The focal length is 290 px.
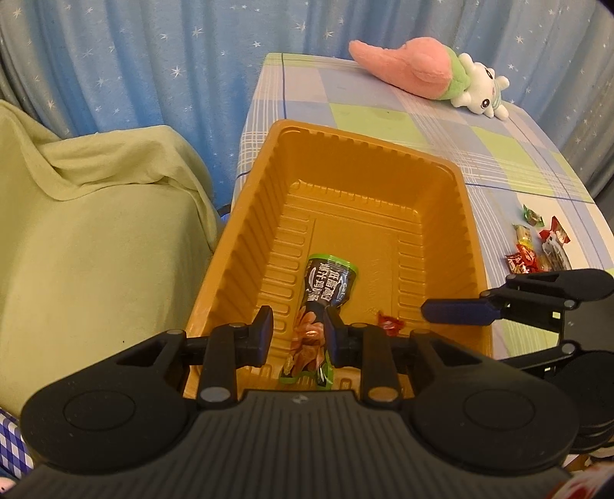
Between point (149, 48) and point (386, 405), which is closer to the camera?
point (386, 405)

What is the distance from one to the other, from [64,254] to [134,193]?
27.7 centimetres

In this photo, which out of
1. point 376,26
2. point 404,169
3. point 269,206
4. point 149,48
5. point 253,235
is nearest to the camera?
point 253,235

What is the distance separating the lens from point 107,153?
0.654 m

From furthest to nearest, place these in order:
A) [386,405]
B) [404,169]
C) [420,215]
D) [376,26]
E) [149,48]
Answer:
1. [376,26]
2. [149,48]
3. [420,215]
4. [404,169]
5. [386,405]

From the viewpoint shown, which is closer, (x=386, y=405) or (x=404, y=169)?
(x=386, y=405)

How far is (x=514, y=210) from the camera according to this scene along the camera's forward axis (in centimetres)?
34.7

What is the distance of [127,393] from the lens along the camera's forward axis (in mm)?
54

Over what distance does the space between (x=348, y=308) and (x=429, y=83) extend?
18.14 inches

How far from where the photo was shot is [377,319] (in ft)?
0.793

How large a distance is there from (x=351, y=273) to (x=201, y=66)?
0.712 m

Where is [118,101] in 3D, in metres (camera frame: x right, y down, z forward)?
(-0.571, -0.449, 0.687)

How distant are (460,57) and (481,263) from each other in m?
0.495

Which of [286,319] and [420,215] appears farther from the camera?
[420,215]

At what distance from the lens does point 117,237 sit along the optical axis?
642 mm

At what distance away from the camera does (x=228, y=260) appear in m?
0.191

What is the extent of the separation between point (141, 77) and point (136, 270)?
0.557 metres

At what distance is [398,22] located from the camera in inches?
22.80

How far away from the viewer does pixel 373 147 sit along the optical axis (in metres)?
0.284

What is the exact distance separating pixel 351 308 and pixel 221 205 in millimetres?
892

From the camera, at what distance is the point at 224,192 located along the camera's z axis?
1010 millimetres

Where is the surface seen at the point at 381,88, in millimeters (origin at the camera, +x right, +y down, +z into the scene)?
(166, -312, 500)

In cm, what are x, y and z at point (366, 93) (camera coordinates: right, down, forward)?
(12.7, -28.2, 47.6)
